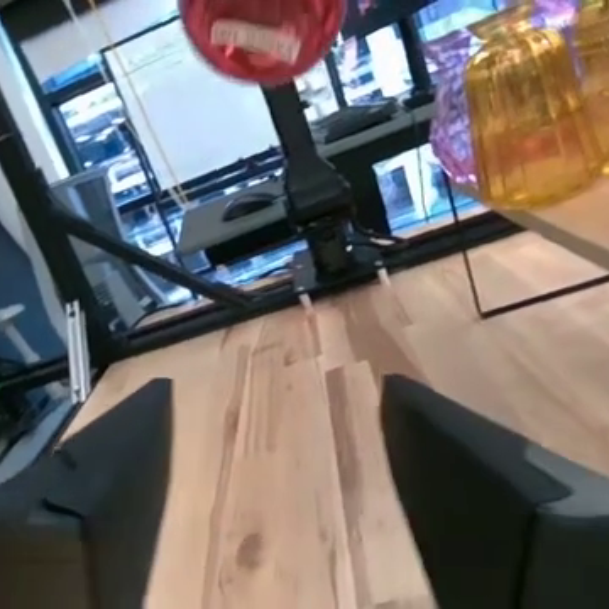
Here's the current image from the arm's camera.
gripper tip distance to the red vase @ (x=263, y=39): 166 millimeters.
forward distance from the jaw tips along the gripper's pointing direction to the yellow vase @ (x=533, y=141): 219 millimeters.
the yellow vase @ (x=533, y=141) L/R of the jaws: Right.
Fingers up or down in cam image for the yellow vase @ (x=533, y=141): Up.
